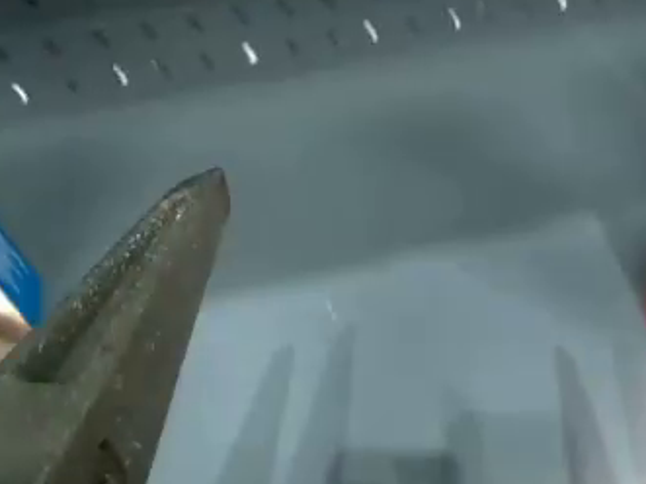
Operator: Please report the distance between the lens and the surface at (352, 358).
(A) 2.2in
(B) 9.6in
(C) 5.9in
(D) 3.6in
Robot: B
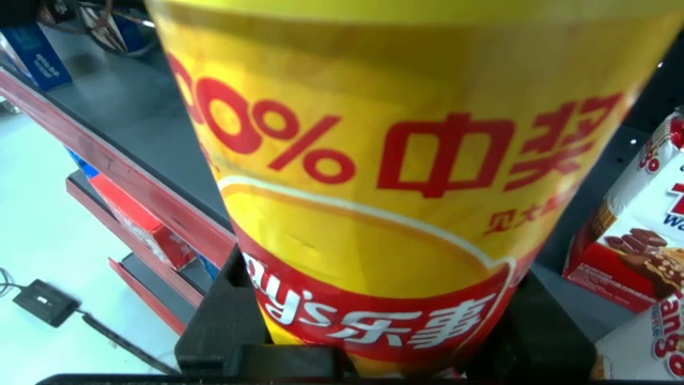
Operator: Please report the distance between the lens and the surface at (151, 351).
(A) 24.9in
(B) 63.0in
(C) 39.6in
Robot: C
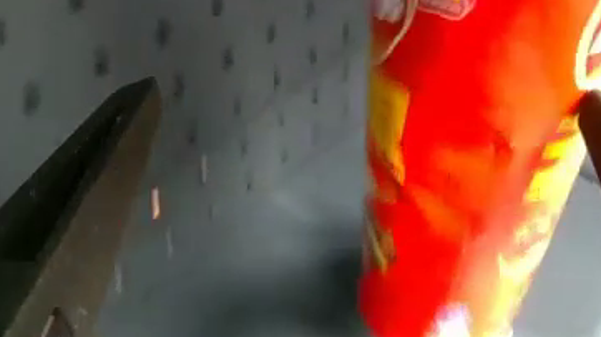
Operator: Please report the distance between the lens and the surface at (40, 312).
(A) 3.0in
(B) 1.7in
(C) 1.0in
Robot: A
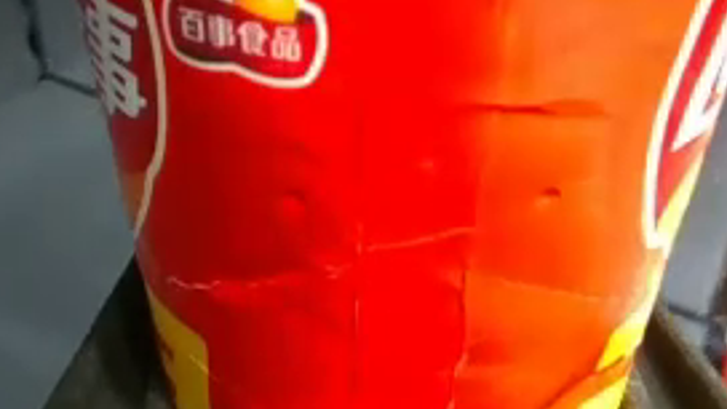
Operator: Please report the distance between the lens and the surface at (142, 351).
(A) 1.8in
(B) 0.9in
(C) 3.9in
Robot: C
